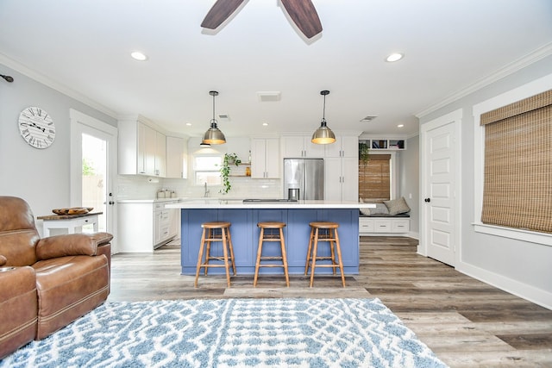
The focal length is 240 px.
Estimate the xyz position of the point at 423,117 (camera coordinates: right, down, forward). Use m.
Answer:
(2.54, -1.15, 4.10)

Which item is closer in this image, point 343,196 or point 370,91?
point 370,91

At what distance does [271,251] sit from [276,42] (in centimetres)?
234

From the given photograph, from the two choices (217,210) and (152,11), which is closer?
(152,11)

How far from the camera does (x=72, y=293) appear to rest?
6.08ft

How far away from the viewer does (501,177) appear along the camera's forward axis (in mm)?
2682

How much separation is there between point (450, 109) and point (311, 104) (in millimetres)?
2007

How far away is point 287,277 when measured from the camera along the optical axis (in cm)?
267

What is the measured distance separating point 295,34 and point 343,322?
8.06 feet

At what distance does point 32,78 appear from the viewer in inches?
104

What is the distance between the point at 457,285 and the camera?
9.10 ft

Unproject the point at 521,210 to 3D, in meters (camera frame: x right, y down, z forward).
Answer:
(2.55, 0.28, 2.46)

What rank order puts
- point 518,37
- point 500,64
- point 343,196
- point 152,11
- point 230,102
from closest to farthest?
point 152,11, point 518,37, point 500,64, point 230,102, point 343,196

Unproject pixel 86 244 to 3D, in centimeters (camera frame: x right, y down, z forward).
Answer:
(-173, 55, 217)

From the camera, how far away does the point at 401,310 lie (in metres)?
2.18

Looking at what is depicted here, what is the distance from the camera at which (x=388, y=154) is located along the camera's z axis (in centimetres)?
611

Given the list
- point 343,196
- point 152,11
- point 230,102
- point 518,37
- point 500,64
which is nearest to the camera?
point 152,11

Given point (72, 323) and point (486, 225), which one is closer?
point (72, 323)

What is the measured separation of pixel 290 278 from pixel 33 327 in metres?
2.28

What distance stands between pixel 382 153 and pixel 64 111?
6.25 meters

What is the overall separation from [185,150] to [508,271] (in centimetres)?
607

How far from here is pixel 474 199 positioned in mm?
3043

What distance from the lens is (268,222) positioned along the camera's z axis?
9.61 feet
